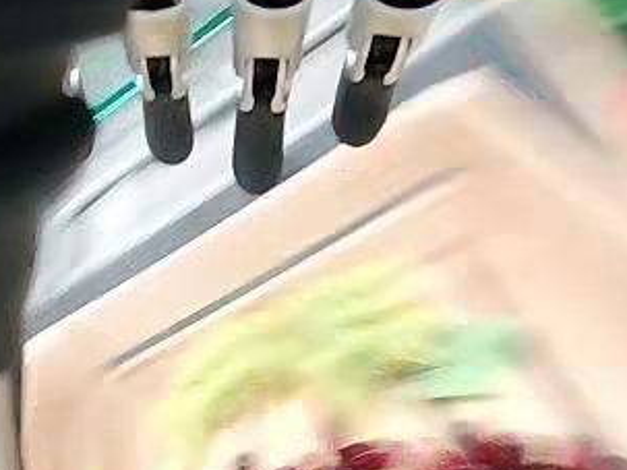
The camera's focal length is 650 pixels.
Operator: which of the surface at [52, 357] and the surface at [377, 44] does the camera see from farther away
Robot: surface at [52, 357]
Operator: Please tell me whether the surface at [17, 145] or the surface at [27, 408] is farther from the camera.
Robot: surface at [27, 408]
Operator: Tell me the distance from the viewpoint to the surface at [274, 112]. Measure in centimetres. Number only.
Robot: 18.2
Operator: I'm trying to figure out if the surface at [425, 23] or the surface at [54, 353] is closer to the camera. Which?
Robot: surface at [425, 23]
